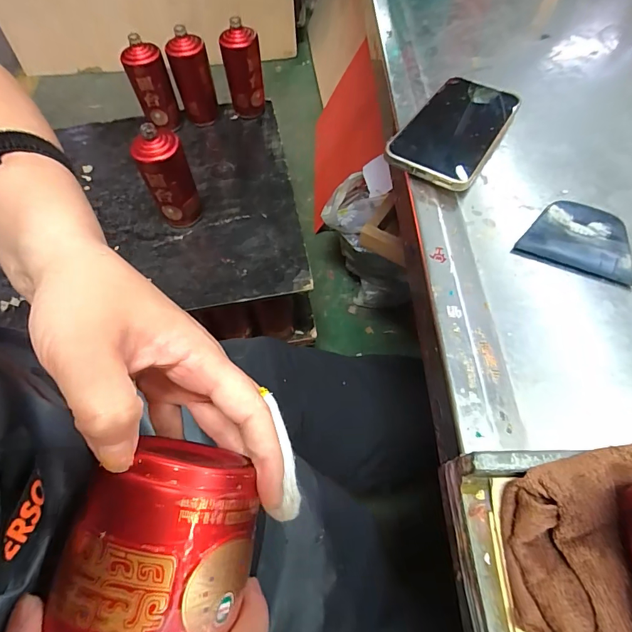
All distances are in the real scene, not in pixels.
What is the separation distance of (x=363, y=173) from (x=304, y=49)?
963mm

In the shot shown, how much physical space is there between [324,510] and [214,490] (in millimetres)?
158

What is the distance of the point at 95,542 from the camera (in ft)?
0.490

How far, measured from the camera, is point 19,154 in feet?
0.709

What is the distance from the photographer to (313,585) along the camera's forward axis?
263mm

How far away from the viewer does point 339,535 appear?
0.289 m

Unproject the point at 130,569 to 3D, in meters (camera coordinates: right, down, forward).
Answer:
(-0.069, 0.095, 0.142)

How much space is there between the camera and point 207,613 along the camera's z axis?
15.0cm

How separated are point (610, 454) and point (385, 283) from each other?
0.796 meters

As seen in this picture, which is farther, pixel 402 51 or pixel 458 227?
pixel 402 51

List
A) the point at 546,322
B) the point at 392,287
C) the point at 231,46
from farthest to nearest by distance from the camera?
the point at 392,287
the point at 231,46
the point at 546,322

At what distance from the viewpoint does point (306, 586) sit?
0.262 meters

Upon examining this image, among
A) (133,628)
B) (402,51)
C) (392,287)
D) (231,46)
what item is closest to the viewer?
(133,628)

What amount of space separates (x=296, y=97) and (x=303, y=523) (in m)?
1.476

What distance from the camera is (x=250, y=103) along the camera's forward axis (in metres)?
0.886

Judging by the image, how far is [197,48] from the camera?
2.591ft

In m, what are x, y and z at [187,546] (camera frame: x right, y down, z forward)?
(-0.050, 0.090, 0.149)

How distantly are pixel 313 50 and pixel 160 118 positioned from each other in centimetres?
97.2

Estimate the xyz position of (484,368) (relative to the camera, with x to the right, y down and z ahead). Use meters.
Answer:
(0.104, 0.033, 0.245)

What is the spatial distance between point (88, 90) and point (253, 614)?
6.767ft

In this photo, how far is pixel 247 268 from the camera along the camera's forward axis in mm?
718

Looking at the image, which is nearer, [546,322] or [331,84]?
[546,322]

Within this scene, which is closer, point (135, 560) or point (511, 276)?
point (135, 560)
